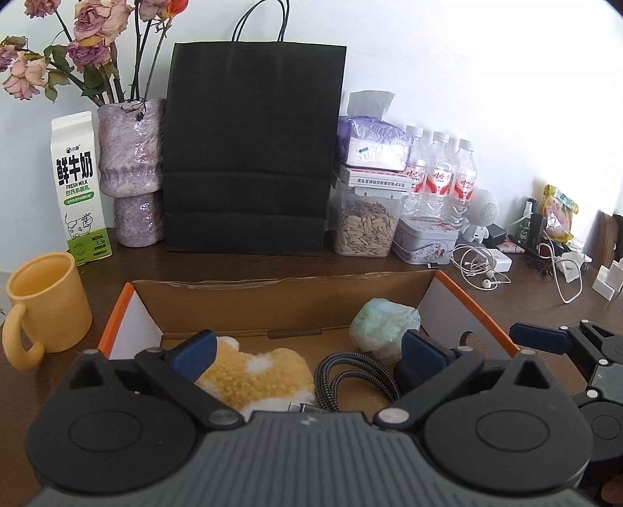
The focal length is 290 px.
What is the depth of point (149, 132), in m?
0.350
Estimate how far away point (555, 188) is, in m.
0.552
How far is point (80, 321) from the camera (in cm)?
23.5
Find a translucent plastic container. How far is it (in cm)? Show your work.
Location: (368, 213)
Endpoints: (336, 216), (396, 227)
Apparent size = sqrt((396 - 336)^2 + (227 - 216)^2) = 61 px
Physical size ≈ 9.9 cm
Depth = focal length * physical size / apparent size = 290 * 9.9 / 61 = 47.1 cm
